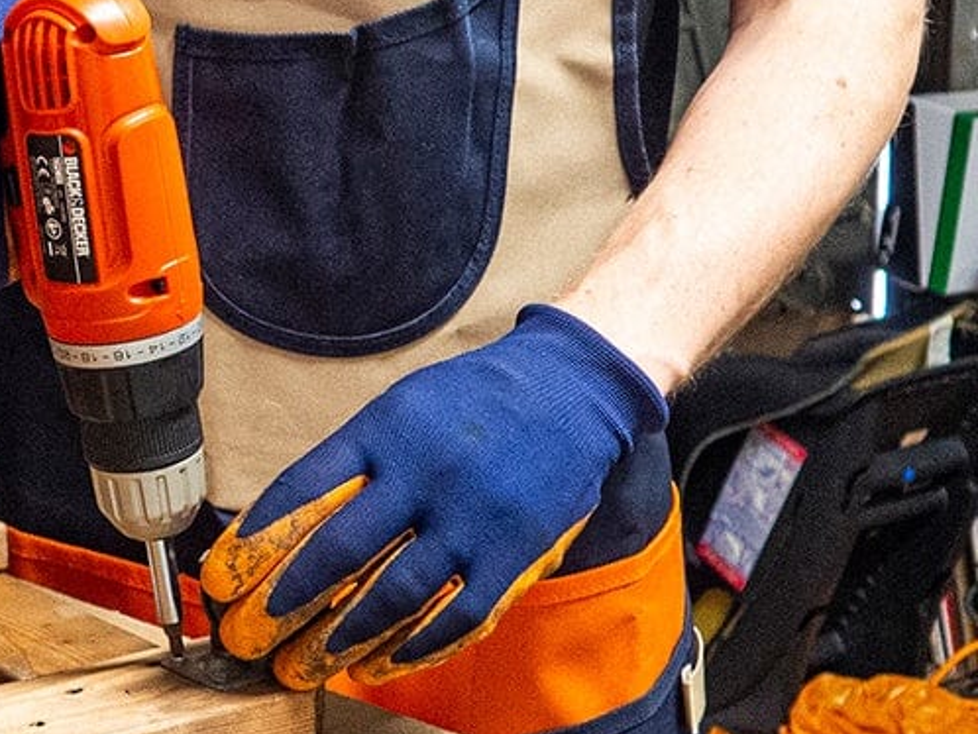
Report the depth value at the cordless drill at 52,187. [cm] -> roughly 144.5 cm
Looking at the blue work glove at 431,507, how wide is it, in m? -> roughly 0.100 m
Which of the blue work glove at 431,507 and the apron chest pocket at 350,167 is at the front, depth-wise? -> the blue work glove
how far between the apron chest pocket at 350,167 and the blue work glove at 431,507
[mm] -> roughly 288 mm
